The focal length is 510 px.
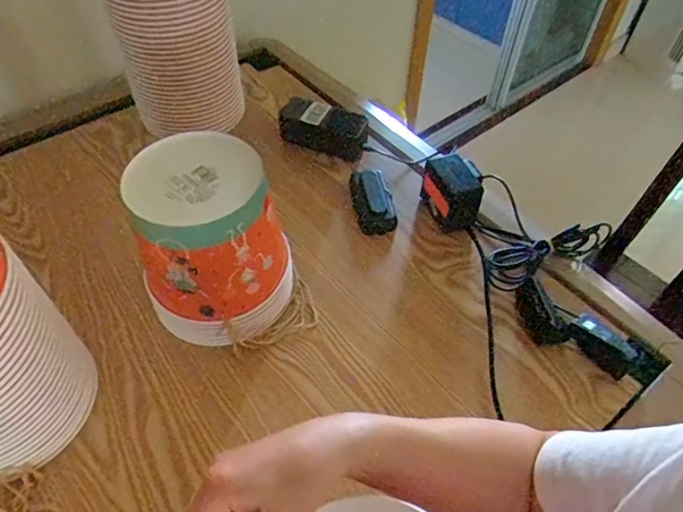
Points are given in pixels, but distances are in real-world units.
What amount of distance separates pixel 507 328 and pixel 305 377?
236mm

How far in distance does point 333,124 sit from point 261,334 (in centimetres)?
35.2

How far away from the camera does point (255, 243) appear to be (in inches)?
19.49

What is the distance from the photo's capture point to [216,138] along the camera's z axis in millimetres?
522

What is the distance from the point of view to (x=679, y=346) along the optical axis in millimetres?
586

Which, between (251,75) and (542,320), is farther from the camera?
(251,75)

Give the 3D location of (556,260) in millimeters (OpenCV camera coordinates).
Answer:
(272, 6, 642)

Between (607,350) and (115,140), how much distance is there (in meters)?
0.750

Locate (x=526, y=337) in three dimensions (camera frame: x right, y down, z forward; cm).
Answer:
(21.0, 9.2, 57.5)

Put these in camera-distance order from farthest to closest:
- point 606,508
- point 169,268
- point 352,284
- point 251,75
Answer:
point 251,75, point 352,284, point 169,268, point 606,508

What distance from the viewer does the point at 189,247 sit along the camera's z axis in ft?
1.507

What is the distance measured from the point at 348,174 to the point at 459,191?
0.166 metres

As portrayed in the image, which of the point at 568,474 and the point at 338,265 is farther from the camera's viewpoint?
the point at 338,265

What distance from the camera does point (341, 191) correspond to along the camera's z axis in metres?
0.723

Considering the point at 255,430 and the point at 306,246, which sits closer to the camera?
the point at 255,430

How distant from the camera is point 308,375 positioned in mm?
550

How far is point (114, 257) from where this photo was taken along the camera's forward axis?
0.653 metres

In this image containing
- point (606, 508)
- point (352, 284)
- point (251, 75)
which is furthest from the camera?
point (251, 75)

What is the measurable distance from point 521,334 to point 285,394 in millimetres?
274

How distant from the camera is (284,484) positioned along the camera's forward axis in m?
0.315

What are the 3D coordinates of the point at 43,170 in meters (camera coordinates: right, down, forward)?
(-0.449, -0.129, 0.764)

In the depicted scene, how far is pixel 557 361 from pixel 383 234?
0.849 feet

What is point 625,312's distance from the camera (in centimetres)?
61.0
